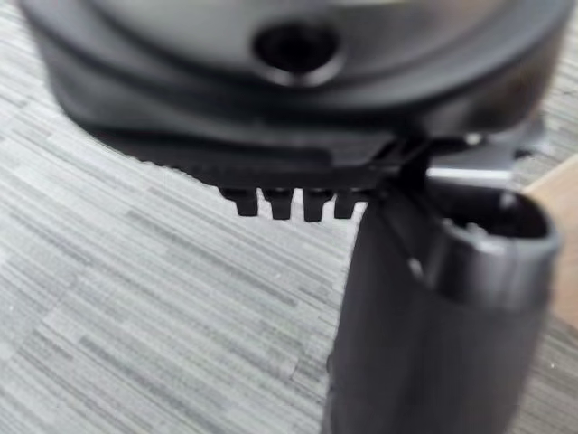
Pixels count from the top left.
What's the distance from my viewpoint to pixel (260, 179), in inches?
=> Maybe 3 inches.
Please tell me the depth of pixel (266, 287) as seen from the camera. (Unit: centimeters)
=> Around 56 centimeters.
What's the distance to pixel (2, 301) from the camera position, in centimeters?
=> 53 centimeters from the camera.
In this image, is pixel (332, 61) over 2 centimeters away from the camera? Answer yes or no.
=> Yes
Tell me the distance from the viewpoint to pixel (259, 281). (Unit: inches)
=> Around 22 inches.
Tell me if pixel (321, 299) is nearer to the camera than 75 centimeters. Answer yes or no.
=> Yes
